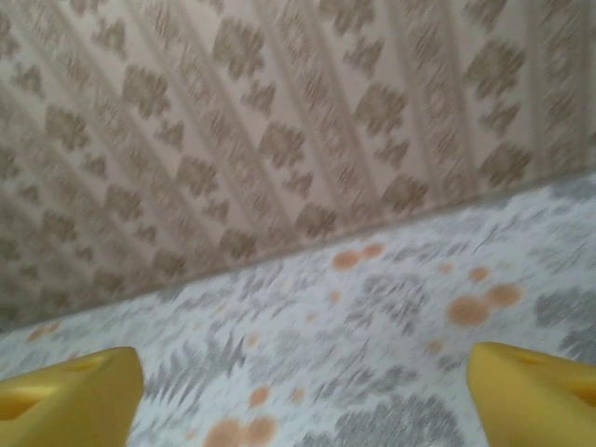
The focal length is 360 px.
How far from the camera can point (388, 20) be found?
420mm

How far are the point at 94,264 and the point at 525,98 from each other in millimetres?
744

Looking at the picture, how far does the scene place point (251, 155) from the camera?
0.528m

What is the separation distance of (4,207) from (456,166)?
73.7 centimetres

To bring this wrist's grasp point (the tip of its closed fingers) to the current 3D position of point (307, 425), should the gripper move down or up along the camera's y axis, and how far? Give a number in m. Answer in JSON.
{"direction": "down", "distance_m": 0.157}

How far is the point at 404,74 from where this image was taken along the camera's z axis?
452mm

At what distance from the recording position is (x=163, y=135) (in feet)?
1.708

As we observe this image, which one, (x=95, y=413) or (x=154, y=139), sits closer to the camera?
(x=95, y=413)

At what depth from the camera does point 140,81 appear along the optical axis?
481 millimetres

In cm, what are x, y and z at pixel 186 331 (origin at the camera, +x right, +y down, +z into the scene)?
(-16.5, 15.7, 52.4)

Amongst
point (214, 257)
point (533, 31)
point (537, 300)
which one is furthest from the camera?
point (214, 257)

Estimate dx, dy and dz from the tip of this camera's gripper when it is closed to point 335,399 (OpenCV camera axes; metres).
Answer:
(0.033, 0.137, 0.262)

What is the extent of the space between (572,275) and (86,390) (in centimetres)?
43.1

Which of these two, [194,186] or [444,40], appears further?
[194,186]

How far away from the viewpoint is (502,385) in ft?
0.263

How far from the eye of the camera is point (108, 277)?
27.12 inches

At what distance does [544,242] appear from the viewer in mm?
408

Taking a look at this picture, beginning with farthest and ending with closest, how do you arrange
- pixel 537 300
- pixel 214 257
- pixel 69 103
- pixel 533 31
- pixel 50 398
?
pixel 214 257
pixel 69 103
pixel 533 31
pixel 537 300
pixel 50 398

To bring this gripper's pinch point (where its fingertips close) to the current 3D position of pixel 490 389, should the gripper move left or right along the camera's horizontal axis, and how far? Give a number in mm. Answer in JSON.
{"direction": "right", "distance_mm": 44}

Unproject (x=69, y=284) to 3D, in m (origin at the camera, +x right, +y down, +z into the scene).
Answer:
(-0.456, 0.121, 0.710)

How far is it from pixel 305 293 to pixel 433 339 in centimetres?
18.2

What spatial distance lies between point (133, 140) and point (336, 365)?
0.418m

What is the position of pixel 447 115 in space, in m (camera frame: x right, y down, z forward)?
(0.193, -0.142, 0.476)

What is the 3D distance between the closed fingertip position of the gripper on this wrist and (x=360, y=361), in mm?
311

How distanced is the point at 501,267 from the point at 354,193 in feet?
0.744

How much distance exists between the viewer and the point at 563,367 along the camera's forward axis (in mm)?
74
